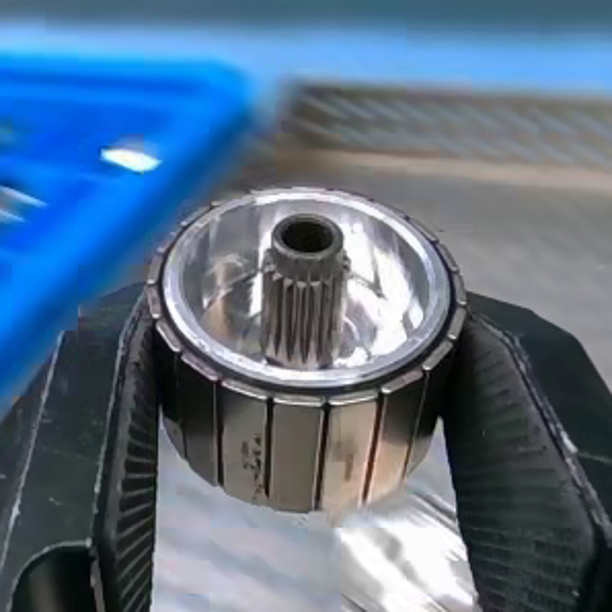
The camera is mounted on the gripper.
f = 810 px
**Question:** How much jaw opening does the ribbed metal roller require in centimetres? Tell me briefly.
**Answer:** Best guess: 3.0 cm.

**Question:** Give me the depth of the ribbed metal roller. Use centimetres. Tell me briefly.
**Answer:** It's about 8.4 cm away.

